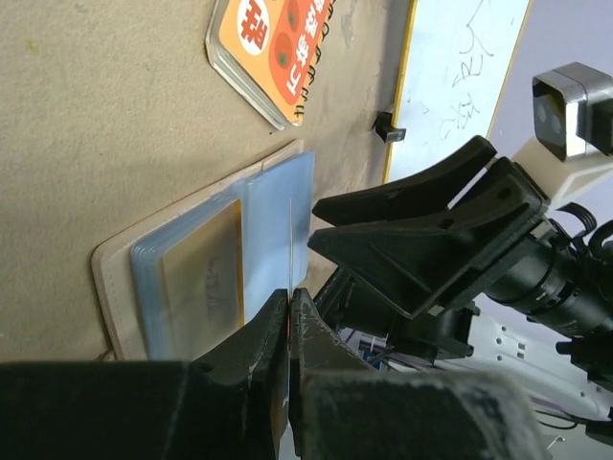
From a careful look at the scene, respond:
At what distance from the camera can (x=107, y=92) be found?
0.344ft

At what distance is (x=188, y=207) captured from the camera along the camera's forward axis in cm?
15.1

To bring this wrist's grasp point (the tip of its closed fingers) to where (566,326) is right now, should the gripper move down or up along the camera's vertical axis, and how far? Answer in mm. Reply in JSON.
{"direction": "down", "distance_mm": 38}

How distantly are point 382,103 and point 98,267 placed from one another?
415 millimetres

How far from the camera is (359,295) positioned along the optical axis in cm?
45.4

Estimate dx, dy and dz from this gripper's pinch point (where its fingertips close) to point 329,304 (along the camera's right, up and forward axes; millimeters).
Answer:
(28, -54, 266)

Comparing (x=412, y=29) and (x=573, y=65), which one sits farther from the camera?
(x=412, y=29)

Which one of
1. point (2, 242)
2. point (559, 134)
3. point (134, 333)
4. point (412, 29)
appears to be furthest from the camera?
point (412, 29)

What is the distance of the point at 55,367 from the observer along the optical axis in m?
0.03

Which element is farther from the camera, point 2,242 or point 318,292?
point 318,292

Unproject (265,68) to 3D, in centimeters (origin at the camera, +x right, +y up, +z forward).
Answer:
(-2.0, 7.2, 16.2)

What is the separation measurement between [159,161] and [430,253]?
6.02 inches

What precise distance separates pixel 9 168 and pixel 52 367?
0.07 m

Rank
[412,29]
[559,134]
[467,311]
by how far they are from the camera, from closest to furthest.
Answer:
[559,134] < [412,29] < [467,311]

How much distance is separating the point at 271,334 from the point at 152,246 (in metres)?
0.06

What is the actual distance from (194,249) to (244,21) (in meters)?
0.09

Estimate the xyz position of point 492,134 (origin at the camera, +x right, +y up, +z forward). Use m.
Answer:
(0.295, 0.160, 0.602)

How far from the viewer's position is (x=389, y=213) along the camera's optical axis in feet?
0.85

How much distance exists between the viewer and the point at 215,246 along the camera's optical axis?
161mm

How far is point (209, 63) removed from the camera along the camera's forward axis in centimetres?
14.2

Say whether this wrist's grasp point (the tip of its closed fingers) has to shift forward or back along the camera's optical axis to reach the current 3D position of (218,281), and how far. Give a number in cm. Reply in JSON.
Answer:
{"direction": "forward", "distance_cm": 2.2}

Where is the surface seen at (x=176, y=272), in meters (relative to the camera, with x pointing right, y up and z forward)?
(-0.050, -0.015, 0.139)

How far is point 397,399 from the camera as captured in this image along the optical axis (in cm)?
3.2

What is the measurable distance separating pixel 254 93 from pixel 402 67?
28.4cm

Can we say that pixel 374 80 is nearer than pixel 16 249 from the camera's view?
No

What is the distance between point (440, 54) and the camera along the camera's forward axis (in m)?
0.42

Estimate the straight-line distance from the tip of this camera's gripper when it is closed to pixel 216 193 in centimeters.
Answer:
5.8
